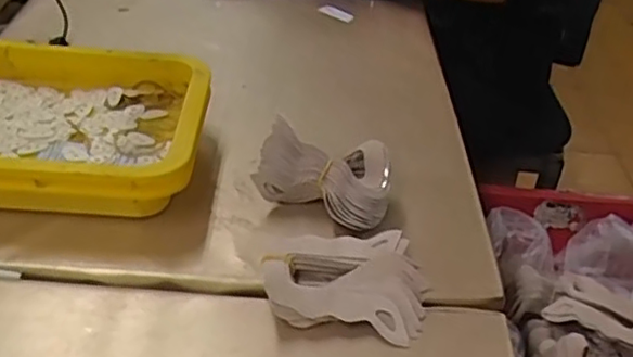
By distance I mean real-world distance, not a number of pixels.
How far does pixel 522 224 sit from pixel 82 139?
0.567m

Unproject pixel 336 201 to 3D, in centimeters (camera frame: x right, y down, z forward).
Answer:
(1.7, 1.9, 58.5)

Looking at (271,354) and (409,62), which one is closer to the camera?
(271,354)

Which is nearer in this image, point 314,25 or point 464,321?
point 464,321

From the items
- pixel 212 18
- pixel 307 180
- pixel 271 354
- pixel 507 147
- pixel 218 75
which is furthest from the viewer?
pixel 507 147

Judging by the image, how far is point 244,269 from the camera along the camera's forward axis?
551mm

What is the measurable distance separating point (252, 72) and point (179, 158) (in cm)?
26.2

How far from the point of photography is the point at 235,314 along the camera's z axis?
521 millimetres

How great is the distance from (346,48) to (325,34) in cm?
6.0

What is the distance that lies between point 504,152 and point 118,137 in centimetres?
71.0

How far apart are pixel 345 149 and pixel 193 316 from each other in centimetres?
26.6

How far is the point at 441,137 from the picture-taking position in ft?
2.348

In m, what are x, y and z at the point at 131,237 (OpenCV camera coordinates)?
(-0.149, 0.047, 0.567)

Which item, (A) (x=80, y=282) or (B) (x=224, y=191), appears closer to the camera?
(A) (x=80, y=282)

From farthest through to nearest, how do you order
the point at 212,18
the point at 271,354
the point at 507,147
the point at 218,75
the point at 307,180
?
the point at 507,147 → the point at 212,18 → the point at 218,75 → the point at 307,180 → the point at 271,354

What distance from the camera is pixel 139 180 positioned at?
0.554 metres

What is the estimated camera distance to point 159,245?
56.6cm

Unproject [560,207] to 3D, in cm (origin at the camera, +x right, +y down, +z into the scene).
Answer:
(33.2, 4.0, 95.2)

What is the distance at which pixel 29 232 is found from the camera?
22.03 inches

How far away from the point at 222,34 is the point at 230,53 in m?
0.055

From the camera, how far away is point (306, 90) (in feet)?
2.539

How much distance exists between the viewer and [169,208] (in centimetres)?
59.3

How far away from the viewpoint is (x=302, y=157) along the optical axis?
602mm
